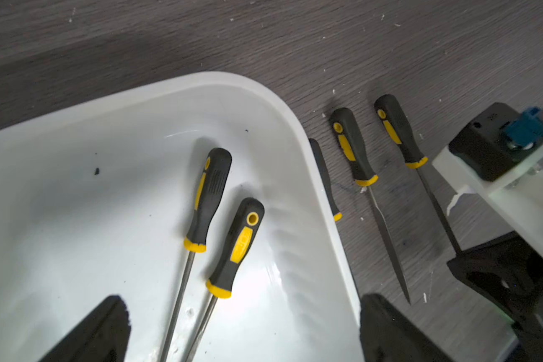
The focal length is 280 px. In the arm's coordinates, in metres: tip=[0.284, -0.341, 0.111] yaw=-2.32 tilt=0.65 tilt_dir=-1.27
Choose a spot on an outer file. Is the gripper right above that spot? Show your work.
Outer file: pixel (236, 248)
Going straight down, the gripper lands at: (191, 254)
Offset right in the picture ≈ 0.027 m
Offset up in the picture ≈ 0.002 m
Picture right, in the arm's axes = (cos(yaw), sin(yaw)) = (cos(-2.32), sin(-2.32)) = (-0.681, -0.732)
Picture up, in the arm's axes = (-sin(yaw), cos(yaw)) = (0.732, -0.681)
Move = offset right · picture right + offset up · picture up = 0.027 · (-0.681, -0.732) + 0.002 · (0.732, -0.681) = (-0.017, -0.021) m
Goal = tip + move = (0.284, -0.341) + (-0.017, -0.021) = (0.267, -0.362) m
Distance to move = √((-0.017)² + (-0.021)²) = 0.027 m
Lined up (within 0.02 m)? 0.027 ≥ 0.02, so no
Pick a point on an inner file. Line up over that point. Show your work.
Inner file: pixel (206, 200)
Going straight down, the gripper lands at: (191, 254)
Offset right in the picture ≈ 0.007 m
Offset up in the picture ≈ 0.031 m
Picture right, in the arm's axes = (cos(yaw), sin(yaw)) = (cos(-2.32), sin(-2.32)) = (-0.681, -0.732)
Picture up, in the arm's axes = (-sin(yaw), cos(yaw)) = (0.732, -0.681)
Move = offset right · picture right + offset up · picture up = 0.007 · (-0.681, -0.732) + 0.031 · (0.732, -0.681) = (0.018, -0.026) m
Goal = tip + move = (0.284, -0.341) + (0.018, -0.026) = (0.302, -0.367) m
Distance to move = √(0.018² + (-0.026)²) = 0.032 m
Lined up before the move (within 0.02 m)? 0.032 ≥ 0.02, so no
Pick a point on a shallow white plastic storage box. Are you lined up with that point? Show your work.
Shallow white plastic storage box: pixel (211, 78)
Going straight down, the gripper lands at: (191, 254)
Offset right in the picture ≈ -0.003 m
Offset up in the picture ≈ 0.083 m
Picture right, in the arm's axes = (cos(yaw), sin(yaw)) = (cos(-2.32), sin(-2.32)) = (-0.681, -0.732)
Picture up, in the arm's axes = (-sin(yaw), cos(yaw)) = (0.732, -0.681)
Move = offset right · picture right + offset up · picture up = -0.003 · (-0.681, -0.732) + 0.083 · (0.732, -0.681) = (0.063, -0.054) m
Goal = tip + move = (0.284, -0.341) + (0.063, -0.054) = (0.347, -0.395) m
Distance to move = √(0.063² + (-0.054)²) = 0.083 m
Lined up (within 0.02 m)? 0.083 ≥ 0.02, so no
